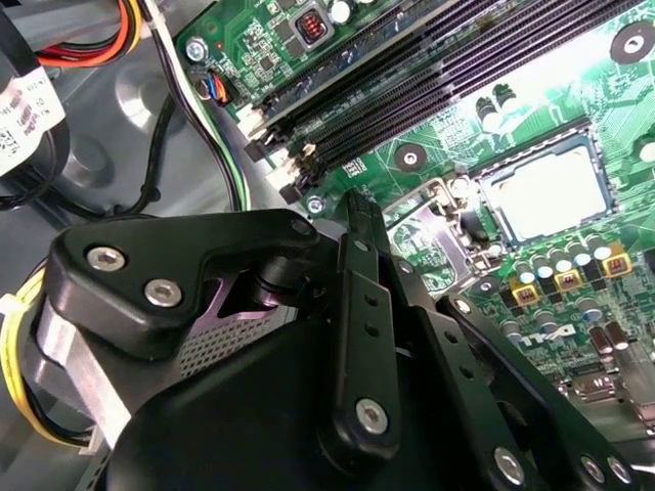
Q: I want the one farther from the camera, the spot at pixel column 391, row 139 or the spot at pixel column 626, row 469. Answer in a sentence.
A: Of the spot at pixel column 391, row 139 and the spot at pixel column 626, row 469, the more remote from the camera is the spot at pixel column 391, row 139.
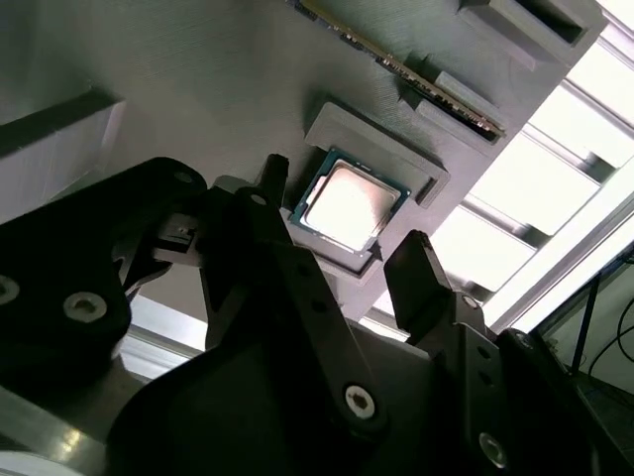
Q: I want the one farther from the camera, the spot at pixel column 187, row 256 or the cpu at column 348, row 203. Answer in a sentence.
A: Of the spot at pixel column 187, row 256 and the cpu at column 348, row 203, the more remote from the camera is the cpu at column 348, row 203.
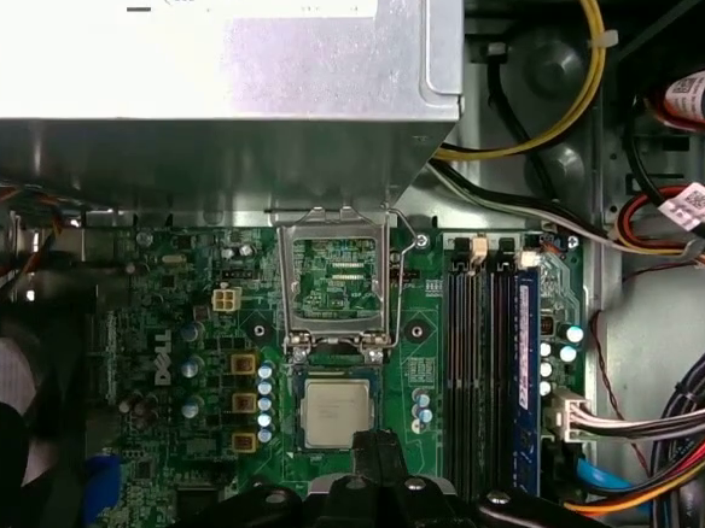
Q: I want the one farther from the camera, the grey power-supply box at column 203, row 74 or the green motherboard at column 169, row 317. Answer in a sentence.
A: Of the grey power-supply box at column 203, row 74 and the green motherboard at column 169, row 317, the more remote from the camera is the green motherboard.
